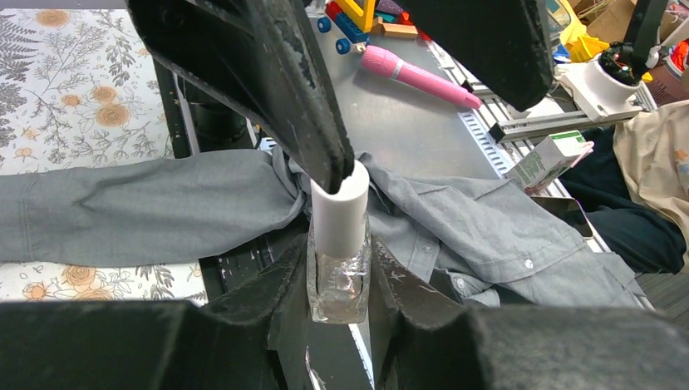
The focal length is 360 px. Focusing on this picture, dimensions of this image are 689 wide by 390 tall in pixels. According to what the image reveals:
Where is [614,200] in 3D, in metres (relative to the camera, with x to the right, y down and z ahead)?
(0.562, 0.012, 0.736)

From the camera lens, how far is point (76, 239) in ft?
1.215

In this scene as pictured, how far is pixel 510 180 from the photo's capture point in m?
0.575

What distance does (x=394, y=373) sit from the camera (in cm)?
6.5

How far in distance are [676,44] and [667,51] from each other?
89 millimetres

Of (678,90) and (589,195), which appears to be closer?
(589,195)

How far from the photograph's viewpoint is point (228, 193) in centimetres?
40.8

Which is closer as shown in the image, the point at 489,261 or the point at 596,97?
the point at 489,261

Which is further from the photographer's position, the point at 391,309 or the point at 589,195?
the point at 589,195

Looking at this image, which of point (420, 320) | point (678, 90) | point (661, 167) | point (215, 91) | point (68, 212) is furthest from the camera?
point (678, 90)

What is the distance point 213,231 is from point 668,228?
0.832 meters

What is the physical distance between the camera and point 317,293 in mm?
116

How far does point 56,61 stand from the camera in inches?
19.63

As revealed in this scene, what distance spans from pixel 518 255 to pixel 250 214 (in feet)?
1.111

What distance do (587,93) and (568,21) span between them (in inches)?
68.83

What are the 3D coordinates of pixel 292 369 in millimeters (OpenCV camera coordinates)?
(-13, 42, 85)

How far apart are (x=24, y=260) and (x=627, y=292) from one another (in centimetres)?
74.5

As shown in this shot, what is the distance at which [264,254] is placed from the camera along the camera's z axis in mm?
428

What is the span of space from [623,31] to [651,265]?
254.7 cm

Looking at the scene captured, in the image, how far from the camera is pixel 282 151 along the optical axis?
1.279 feet

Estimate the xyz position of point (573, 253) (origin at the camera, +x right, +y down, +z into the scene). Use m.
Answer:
(0.329, 0.084, 0.510)

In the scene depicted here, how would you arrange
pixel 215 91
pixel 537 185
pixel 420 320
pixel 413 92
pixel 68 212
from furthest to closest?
pixel 413 92
pixel 537 185
pixel 68 212
pixel 215 91
pixel 420 320

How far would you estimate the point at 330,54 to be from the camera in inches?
25.99
